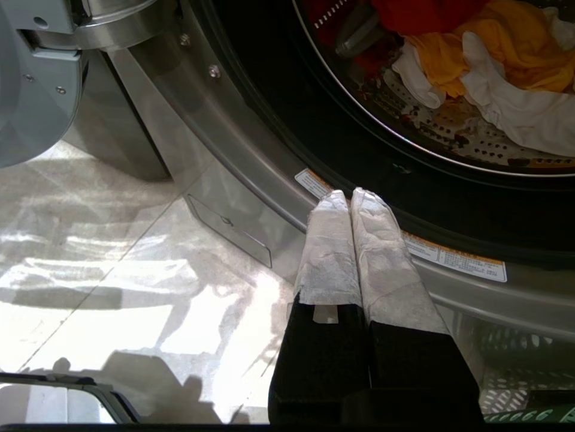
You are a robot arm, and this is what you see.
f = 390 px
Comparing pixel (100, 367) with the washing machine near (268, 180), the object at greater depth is pixel (100, 367).
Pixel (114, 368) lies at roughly 68.6 cm from the camera.
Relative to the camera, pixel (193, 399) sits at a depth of 66.7 cm.
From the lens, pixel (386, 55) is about 58.5 cm away.
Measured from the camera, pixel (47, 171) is 83.9 cm away.
